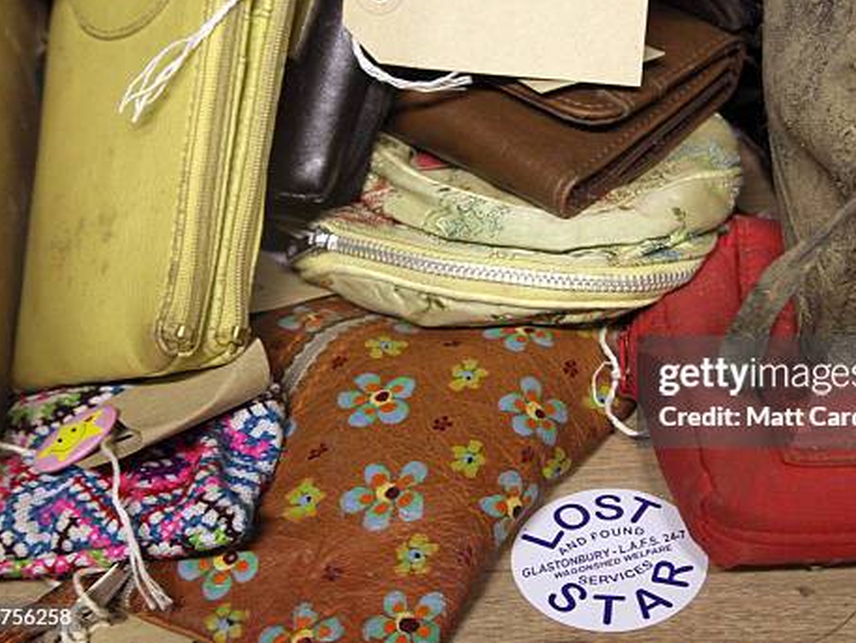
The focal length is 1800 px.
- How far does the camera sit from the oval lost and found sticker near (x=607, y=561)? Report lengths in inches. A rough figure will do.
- approx. 26 inches
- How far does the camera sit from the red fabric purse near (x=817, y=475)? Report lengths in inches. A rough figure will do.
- approx. 25 inches
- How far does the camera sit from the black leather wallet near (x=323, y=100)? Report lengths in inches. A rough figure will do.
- approx. 27 inches
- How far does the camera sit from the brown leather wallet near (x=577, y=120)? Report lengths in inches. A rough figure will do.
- approx. 27 inches
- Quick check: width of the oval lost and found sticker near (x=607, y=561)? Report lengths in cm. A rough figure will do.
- approx. 7 centimeters
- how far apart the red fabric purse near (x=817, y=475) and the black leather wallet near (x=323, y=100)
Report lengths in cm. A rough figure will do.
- approx. 23 centimeters
